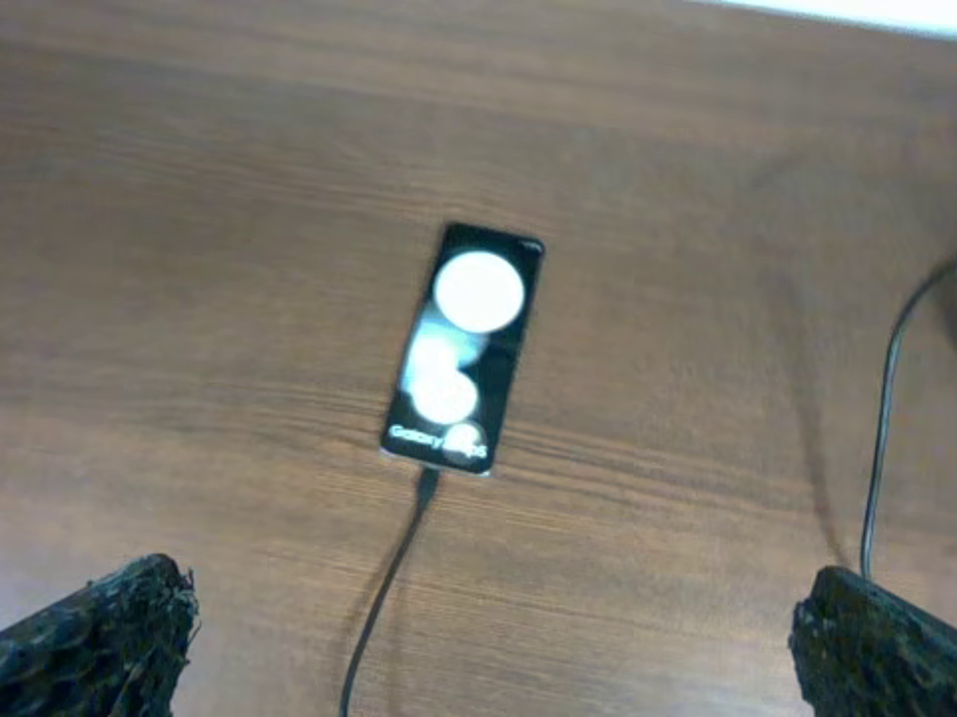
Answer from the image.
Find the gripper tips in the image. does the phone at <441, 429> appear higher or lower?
higher
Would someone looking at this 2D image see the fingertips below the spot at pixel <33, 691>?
no
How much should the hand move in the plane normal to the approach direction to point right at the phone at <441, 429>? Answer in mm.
39 left; 137 down
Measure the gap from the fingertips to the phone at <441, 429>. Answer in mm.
309
